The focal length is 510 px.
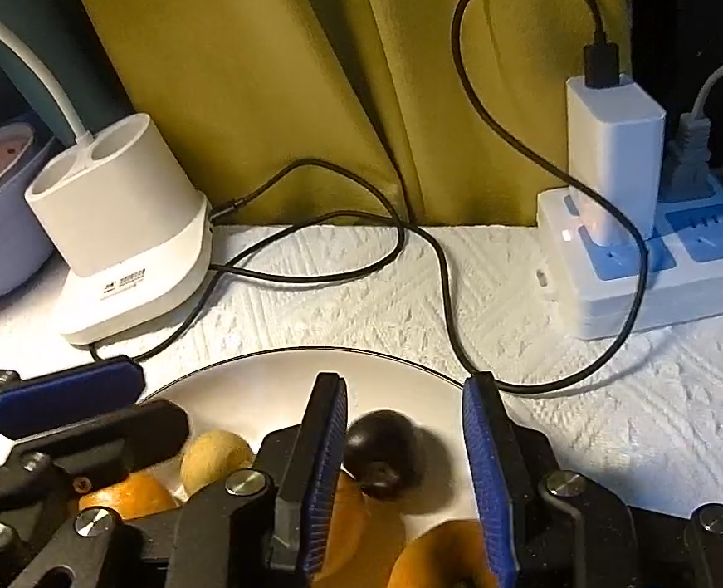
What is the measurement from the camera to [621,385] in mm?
170

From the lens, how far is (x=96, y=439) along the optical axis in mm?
120

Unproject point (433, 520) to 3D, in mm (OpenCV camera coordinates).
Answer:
(21, 71, 147)

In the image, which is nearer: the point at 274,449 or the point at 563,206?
the point at 274,449

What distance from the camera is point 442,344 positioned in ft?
0.688

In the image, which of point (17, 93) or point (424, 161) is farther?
point (17, 93)

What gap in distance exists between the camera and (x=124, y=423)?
0.126 m

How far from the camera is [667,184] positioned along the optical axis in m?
0.192

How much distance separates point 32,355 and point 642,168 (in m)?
0.320

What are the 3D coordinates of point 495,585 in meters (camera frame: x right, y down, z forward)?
(0.028, 0.067, 0.099)

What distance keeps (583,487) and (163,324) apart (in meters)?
0.225

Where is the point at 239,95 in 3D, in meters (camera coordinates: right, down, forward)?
(-0.062, -0.097, 0.235)

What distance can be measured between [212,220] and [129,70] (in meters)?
0.100

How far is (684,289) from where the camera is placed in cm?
16.9

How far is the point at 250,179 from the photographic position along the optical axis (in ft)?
0.938

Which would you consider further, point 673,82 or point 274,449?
point 673,82

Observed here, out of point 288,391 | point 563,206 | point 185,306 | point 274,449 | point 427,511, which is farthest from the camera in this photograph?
point 185,306

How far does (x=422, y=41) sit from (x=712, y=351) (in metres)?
0.173

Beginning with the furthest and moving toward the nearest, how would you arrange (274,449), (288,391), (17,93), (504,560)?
(17,93) → (288,391) → (274,449) → (504,560)

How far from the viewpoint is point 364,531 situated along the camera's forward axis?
151 millimetres

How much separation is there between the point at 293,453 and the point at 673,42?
0.241m

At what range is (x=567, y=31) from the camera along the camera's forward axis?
0.163m

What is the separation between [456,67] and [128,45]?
0.172 metres
